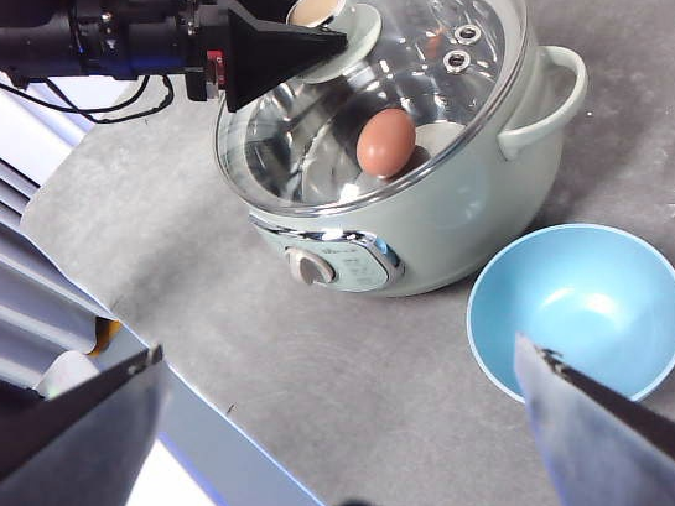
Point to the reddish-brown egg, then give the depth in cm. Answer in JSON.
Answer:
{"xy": [387, 142], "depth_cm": 42.0}

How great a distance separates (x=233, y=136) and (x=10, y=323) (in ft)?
4.659

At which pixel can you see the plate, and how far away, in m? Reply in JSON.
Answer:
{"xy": [579, 297], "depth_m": 0.365}

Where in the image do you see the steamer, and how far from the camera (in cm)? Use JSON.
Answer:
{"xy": [460, 229], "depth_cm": 35.8}

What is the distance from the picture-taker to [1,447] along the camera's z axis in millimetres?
83

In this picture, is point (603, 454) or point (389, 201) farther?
point (389, 201)

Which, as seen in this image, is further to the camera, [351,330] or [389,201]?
[351,330]

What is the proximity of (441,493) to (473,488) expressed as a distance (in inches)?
0.84

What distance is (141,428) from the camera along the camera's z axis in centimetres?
11.3

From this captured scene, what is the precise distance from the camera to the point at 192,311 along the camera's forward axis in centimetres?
55.1

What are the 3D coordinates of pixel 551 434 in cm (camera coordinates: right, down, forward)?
(4.4, 3.7, 11.4)

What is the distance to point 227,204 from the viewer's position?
2.001ft

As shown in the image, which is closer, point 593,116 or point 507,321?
point 507,321

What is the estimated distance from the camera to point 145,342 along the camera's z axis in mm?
560

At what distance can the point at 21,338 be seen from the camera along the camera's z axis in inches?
62.38

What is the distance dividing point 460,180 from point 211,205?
1.183ft

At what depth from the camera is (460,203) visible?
34.3cm

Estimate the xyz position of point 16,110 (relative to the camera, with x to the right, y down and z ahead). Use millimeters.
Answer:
(-792, -352, 1398)

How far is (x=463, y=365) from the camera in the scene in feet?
1.295

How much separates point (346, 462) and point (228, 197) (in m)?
0.327
